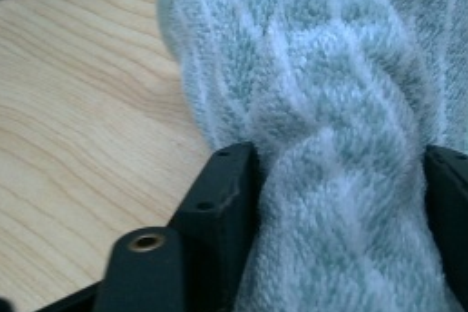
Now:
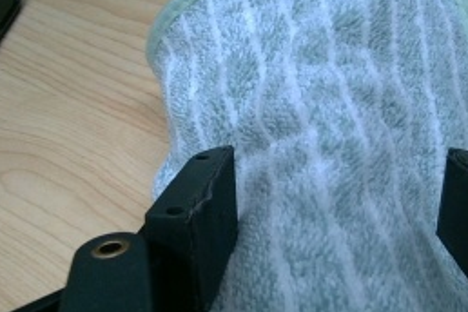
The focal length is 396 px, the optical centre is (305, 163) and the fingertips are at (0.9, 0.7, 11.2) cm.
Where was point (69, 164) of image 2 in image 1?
[42, 140]
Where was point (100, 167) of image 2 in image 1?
[76, 145]
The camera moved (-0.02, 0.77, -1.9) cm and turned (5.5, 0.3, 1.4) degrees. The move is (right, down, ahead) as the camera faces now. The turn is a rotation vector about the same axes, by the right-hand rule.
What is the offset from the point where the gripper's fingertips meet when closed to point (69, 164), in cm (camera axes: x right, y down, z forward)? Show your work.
Match in image 1: (42, 140)
Lens distortion: small
Corrected for the turn = (42, 140) rotated by (-5.5, -0.3, -1.4) degrees = (39, 185)
Parallax in x = 39 - 69 = -30 px
Pixels from centre = 39 - 305 = -266 px
Depth = (focal length · move right - pixels from centre · move ahead) / parallax = (396 · (-0.02) - (-266) · (-1.9)) / (-30) = (-7.92 - 505.4) / (-30) = -513.32 / (-30) = 17.1 cm
Right of the camera = (x - centre x) · depth / focal length = (69 - 305) · 17.1 / 396 = -10.2 cm
Down from the camera = (y - centre y) · depth / focal length = (164 - 163) · 17.1 / 396 = 0.0 cm
From the fingertips = (right, down, depth) - fingertips = (-10.2, 0.0, 17.1) - (0.9, 0.7, 11.2) = (-11.1, -0.7, 5.9) cm
Would the fingertips close on that exact spot? no
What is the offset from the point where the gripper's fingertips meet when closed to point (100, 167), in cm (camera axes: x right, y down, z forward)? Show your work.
Match in image 1: (76, 145)
Lens distortion: small
Corrected for the turn = (76, 145) rotated by (-5.5, -0.3, -1.4) degrees = (73, 189)
Parallax in x = 73 - 100 = -27 px
Pixels from centre = 73 - 305 = -232 px
Depth = (focal length · move right - pixels from centre · move ahead) / parallax = (396 · (-0.02) - (-232) · (-1.9)) / (-27) = (-7.92 - 440.8) / (-27) = -448.72 / (-27) = 16.6 cm
Right of the camera = (x - centre x) · depth / focal length = (100 - 305) · 16.6 / 396 = -8.6 cm
Down from the camera = (y - centre y) · depth / focal length = (167 - 163) · 16.6 / 396 = 0.2 cm
From the fingertips = (right, down, depth) - fingertips = (-8.6, 0.2, 16.6) - (0.9, 0.7, 11.2) = (-9.5, -0.5, 5.4) cm
Would the fingertips close on that exact spot? no
